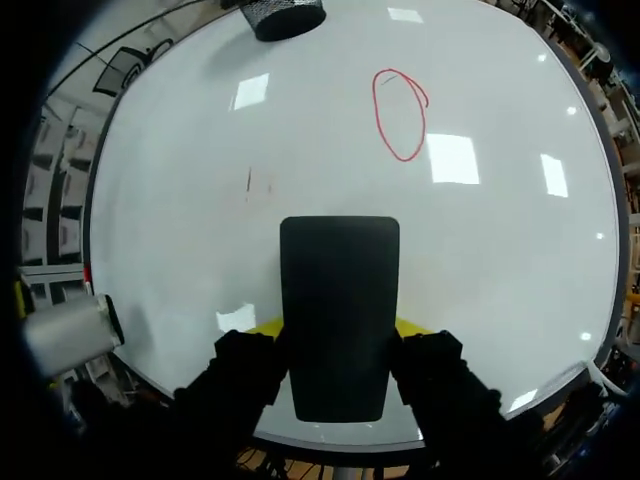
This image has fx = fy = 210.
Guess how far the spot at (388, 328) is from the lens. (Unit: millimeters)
Approximately 85 mm
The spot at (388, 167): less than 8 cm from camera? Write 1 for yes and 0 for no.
0
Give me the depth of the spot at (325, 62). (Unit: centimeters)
Approximately 12.8 cm
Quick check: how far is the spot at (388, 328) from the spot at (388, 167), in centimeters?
Approximately 9.1 cm
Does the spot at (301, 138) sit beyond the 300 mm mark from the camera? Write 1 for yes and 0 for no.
0
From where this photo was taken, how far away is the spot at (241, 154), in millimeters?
Approximately 135 mm
